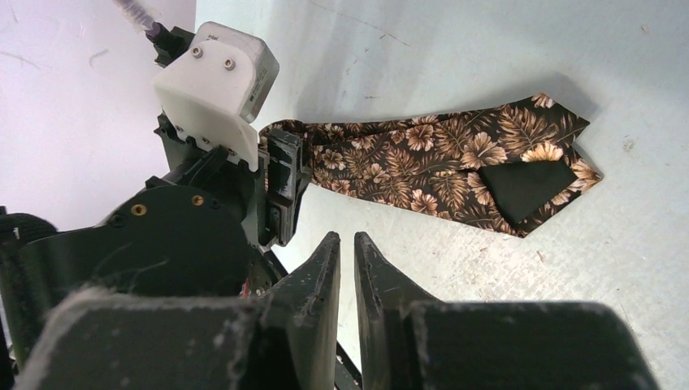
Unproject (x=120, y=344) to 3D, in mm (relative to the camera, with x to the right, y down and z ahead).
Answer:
(-21, 14, 32)

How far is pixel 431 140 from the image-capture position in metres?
0.246

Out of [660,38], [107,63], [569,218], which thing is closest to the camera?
[660,38]

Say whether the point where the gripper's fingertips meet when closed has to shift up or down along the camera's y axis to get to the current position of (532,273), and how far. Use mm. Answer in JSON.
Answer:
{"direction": "down", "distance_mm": 31}

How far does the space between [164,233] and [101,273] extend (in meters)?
0.022

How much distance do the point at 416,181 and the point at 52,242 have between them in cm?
21.6

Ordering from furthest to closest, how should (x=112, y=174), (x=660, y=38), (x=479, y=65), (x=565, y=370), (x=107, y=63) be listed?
(x=112, y=174), (x=107, y=63), (x=479, y=65), (x=660, y=38), (x=565, y=370)

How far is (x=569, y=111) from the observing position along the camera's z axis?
17.6 cm

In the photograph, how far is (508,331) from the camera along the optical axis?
32 mm

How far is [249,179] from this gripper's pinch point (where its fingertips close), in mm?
95

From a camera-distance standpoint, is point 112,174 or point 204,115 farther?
point 112,174

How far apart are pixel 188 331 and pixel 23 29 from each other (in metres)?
0.654

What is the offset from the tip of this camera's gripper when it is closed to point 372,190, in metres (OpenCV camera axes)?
(0.022, -0.022, 0.152)

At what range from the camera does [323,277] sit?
3.67 inches

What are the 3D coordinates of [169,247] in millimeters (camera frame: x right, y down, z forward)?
(-63, 18, 123)

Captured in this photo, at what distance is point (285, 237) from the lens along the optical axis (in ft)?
0.885

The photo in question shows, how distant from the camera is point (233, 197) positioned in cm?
22.3

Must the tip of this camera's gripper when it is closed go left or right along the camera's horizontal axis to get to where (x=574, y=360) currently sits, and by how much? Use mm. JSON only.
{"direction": "right", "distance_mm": 21}

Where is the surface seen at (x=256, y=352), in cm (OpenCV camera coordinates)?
(-1.1, 1.8, 4.1)

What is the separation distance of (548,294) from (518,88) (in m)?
0.126

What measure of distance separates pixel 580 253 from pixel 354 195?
18.0cm

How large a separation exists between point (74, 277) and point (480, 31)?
0.771 ft

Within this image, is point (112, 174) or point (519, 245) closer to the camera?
point (519, 245)

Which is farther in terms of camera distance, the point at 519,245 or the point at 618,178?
the point at 519,245

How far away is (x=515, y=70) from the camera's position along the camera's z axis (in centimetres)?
20.4

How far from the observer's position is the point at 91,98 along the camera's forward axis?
570mm

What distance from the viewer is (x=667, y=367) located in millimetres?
177
